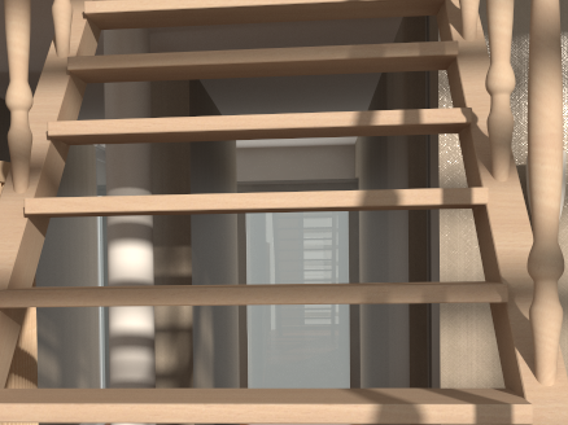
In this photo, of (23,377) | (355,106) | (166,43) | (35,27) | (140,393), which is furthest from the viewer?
(355,106)

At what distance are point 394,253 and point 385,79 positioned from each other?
106 cm

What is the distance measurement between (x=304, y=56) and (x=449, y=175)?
45.3 inches

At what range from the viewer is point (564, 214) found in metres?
3.60

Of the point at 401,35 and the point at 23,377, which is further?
the point at 401,35

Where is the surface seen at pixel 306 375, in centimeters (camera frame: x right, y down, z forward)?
(21, 149, 1053)

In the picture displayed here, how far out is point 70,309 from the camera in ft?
28.0

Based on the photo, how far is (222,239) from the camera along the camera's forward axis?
796cm

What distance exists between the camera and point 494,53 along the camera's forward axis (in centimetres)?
224

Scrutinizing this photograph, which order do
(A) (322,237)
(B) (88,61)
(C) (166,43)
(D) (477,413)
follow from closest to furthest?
(D) (477,413) → (B) (88,61) → (C) (166,43) → (A) (322,237)

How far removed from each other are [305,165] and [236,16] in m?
7.67

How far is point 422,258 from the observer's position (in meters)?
4.75

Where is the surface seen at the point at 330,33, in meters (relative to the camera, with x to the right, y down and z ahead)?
(0.20, -0.80, 5.27)

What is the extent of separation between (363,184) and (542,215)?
22.8ft

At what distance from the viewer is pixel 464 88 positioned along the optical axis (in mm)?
2502

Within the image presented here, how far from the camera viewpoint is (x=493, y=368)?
3.58 m

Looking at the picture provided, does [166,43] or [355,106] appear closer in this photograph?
[166,43]

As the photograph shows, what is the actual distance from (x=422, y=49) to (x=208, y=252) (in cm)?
437

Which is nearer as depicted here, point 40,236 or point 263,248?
point 40,236

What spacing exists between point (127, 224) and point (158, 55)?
2.38 metres

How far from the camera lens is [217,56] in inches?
102

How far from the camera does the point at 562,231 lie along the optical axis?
360 centimetres

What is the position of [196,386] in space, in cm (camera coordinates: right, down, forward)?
(-46, 92, 601)
